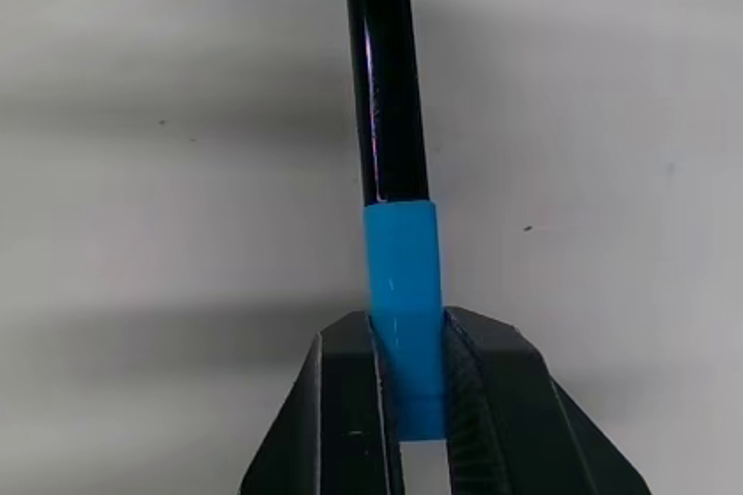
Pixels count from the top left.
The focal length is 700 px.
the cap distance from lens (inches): 4
